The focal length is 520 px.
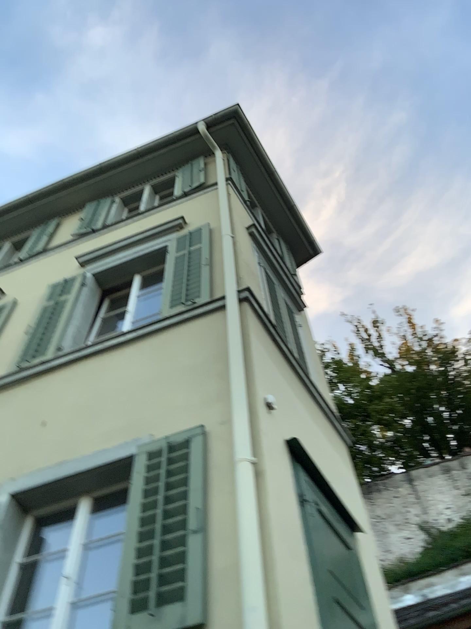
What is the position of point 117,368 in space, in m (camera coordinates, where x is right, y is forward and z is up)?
(-0.95, 4.28, -0.49)

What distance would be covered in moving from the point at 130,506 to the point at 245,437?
2.48 ft

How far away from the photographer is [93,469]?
11.3 ft

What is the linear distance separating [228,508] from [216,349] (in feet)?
4.78

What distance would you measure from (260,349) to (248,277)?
38.5 inches

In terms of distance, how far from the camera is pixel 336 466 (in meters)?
4.64

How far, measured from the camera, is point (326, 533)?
3240mm

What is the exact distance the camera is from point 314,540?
10.1ft

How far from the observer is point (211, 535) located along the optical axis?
8.55 feet

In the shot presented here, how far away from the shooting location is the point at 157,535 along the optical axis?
269cm

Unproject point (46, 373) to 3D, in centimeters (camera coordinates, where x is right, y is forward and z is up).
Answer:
(-165, 462, -57)

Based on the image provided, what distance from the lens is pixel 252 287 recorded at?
15.3 ft

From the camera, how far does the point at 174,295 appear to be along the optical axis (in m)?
4.90

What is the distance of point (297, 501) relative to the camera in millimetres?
3154

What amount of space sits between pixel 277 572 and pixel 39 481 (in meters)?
1.93

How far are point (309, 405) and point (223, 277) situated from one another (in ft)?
4.45

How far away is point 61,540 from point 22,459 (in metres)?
0.64

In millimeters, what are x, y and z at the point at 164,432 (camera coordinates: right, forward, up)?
(-460, 3439, -811)
